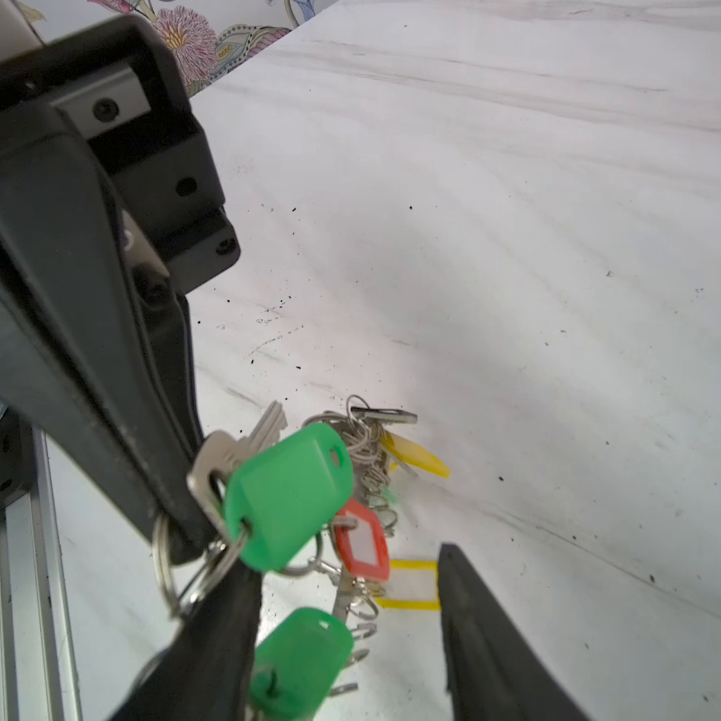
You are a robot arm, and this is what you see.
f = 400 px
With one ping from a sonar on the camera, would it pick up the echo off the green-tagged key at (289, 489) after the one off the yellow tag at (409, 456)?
No
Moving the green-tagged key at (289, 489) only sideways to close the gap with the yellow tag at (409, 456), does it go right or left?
Right
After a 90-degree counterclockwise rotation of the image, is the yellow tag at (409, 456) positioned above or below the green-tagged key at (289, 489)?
Above
